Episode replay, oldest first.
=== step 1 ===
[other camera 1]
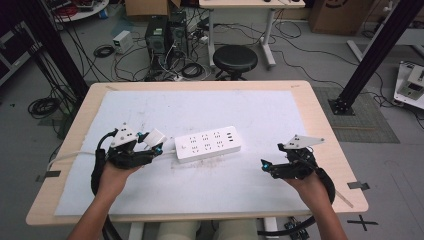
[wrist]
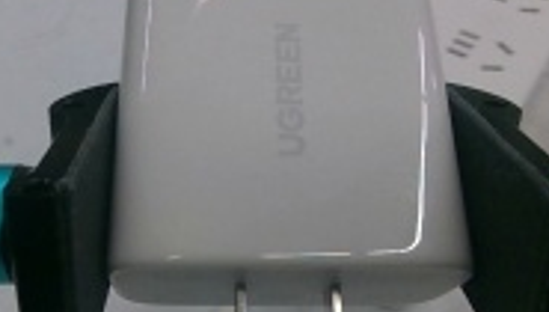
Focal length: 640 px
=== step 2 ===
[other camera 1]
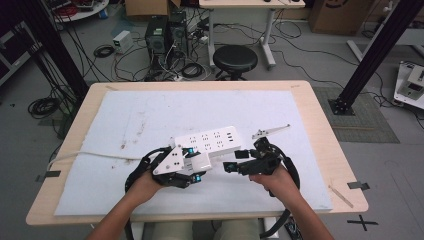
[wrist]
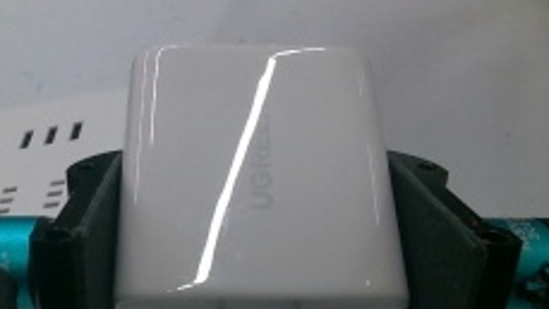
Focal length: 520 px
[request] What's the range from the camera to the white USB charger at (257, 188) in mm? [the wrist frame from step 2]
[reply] 79 mm.
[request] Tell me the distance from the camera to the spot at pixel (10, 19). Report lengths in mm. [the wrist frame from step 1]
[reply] Its depth is about 305 mm.
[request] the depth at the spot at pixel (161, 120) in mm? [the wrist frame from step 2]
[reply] Looks like 83 mm.
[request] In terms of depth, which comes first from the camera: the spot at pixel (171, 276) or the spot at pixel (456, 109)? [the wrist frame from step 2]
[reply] Going with the spot at pixel (171, 276).
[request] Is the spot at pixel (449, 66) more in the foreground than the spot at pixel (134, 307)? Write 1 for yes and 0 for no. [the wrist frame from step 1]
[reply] 0
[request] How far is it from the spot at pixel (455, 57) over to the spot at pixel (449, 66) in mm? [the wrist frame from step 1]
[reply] Roughly 7 mm in a straight line.
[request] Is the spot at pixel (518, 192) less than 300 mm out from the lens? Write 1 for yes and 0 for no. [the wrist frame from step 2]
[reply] 1
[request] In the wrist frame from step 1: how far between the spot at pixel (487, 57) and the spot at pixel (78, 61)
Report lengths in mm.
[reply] Around 175 mm.
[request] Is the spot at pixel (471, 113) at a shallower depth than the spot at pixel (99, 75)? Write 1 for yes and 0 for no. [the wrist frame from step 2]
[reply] 1
